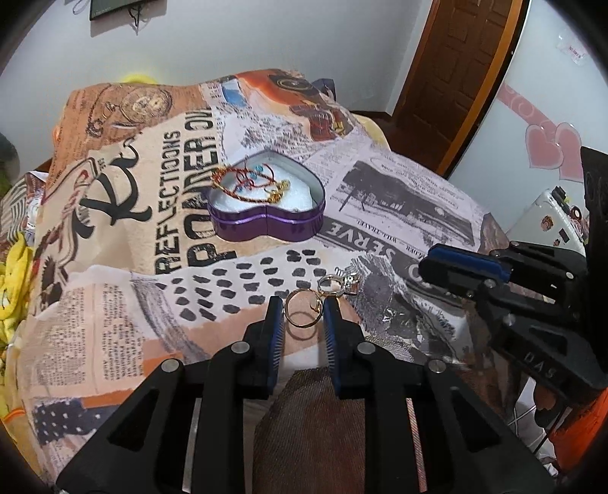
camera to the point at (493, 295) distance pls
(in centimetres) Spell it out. Nine centimetres
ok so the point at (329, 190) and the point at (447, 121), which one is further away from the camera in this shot The point at (447, 121)
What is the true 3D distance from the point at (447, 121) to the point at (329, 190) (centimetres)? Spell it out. One hundred eighty-five centimetres
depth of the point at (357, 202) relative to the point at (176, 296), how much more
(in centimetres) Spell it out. Ten centimetres
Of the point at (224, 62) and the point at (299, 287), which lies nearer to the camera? The point at (299, 287)
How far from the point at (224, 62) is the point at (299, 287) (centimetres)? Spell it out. One hundred forty-one centimetres
